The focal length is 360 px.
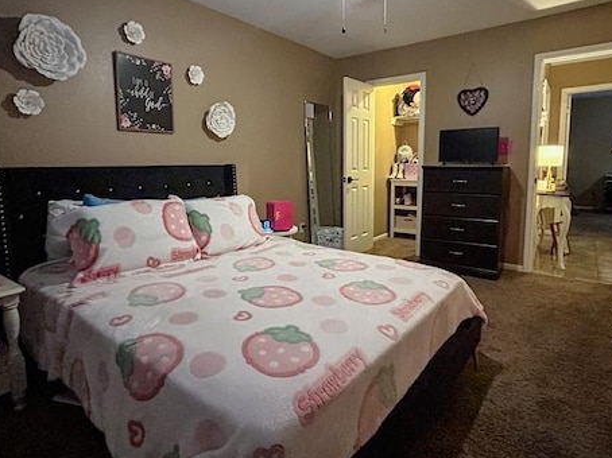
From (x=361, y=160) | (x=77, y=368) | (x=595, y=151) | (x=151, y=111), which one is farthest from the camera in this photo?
(x=595, y=151)

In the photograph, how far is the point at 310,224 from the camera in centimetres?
441

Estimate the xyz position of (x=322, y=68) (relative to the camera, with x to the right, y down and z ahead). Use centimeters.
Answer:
(21, -201, 432)

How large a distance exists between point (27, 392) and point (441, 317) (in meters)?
2.07

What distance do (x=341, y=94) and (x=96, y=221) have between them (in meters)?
3.42

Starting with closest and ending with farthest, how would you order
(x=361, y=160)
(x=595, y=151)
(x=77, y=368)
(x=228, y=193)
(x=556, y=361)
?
(x=77, y=368), (x=556, y=361), (x=228, y=193), (x=361, y=160), (x=595, y=151)

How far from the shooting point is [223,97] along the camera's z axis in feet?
10.5

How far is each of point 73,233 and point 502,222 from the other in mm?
3645

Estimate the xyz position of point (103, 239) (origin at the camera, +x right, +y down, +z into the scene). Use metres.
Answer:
(-1.04, 0.04, 1.85)

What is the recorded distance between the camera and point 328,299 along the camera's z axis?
1552 millimetres

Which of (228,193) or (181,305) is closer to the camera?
(181,305)

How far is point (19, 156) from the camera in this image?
6.90ft

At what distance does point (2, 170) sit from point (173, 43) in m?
1.52

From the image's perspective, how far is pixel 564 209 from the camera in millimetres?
3850

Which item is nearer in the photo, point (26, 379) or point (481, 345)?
point (26, 379)

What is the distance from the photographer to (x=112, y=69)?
7.98 ft

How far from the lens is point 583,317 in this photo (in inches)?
108

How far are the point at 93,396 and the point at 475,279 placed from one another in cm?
332

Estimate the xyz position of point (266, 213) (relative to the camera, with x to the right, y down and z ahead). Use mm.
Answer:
(-415, -177, 3751)

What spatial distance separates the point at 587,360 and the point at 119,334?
2519mm

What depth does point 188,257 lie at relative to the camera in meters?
2.14

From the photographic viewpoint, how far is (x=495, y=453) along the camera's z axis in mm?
1538

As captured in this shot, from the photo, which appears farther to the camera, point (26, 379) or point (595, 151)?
point (595, 151)
